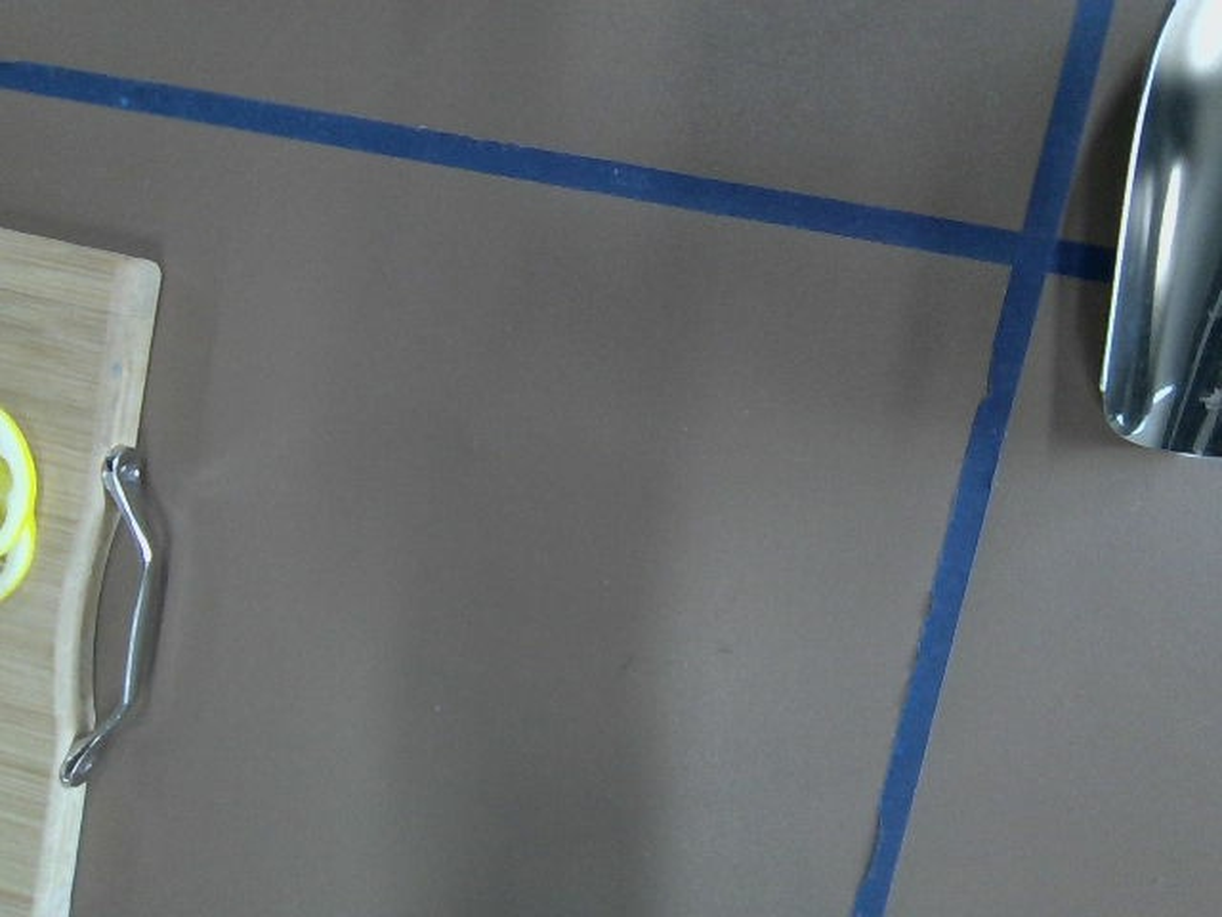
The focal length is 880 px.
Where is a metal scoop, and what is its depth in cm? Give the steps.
Pixel: (1159, 383)
Endpoints: (1160, 37), (1160, 447)
Apparent size = 447 - 37 = 410 px
Actual size ~ 11.4 cm
Distance = focal length * actual size / apparent size = 880 * 11.4 / 410 = 24.5 cm
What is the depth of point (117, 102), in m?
0.29
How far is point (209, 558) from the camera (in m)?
0.30
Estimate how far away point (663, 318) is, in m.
0.28
